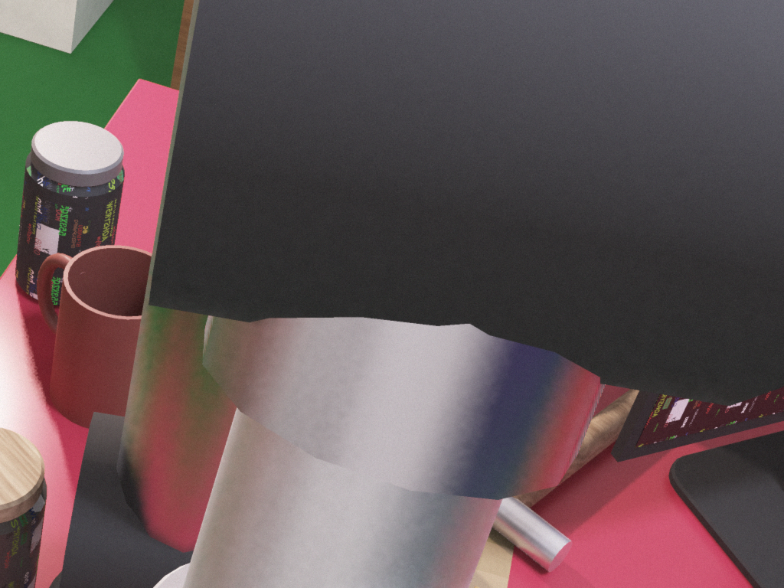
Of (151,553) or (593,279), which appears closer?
(593,279)

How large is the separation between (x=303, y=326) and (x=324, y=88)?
0.06 m

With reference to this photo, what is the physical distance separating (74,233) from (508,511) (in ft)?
1.22

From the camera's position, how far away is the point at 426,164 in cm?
24.1

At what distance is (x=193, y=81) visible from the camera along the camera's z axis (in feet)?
0.76

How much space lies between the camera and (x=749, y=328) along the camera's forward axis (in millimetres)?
262

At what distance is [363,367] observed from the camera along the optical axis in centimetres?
27.0

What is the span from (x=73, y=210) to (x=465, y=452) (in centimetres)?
82.5

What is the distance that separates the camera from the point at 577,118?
0.783 ft

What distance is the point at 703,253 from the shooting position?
25.1 centimetres

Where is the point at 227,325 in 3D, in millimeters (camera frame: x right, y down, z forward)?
(-33, 6, 291)

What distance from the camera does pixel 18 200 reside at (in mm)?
2405

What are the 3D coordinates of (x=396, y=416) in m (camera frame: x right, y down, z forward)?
(0.001, 0.023, 0.272)

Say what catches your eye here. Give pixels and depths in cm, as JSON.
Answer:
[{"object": "jar", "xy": [67, 198], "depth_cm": 105.3}]

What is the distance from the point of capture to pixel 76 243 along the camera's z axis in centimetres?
108.0

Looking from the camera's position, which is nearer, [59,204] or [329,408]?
[329,408]

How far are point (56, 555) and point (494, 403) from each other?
28.33 inches
